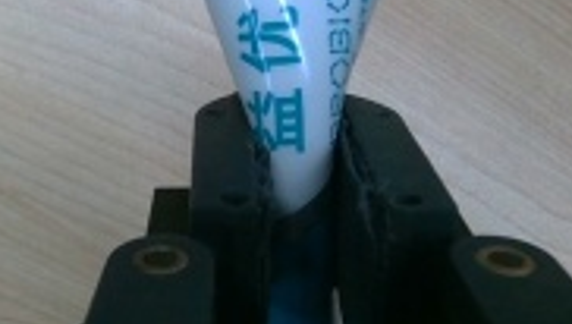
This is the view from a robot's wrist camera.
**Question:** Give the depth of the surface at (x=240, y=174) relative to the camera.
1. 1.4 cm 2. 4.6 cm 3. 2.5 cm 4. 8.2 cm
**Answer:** 4

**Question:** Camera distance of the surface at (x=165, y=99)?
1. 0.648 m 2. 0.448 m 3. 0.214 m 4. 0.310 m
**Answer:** 3

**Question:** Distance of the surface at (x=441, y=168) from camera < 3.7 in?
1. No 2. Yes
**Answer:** 1

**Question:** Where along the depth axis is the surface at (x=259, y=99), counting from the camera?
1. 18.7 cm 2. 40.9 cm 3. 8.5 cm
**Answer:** 3

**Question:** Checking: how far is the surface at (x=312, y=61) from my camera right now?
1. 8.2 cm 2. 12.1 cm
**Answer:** 1

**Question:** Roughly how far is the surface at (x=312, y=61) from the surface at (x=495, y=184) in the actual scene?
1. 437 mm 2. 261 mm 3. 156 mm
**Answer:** 3

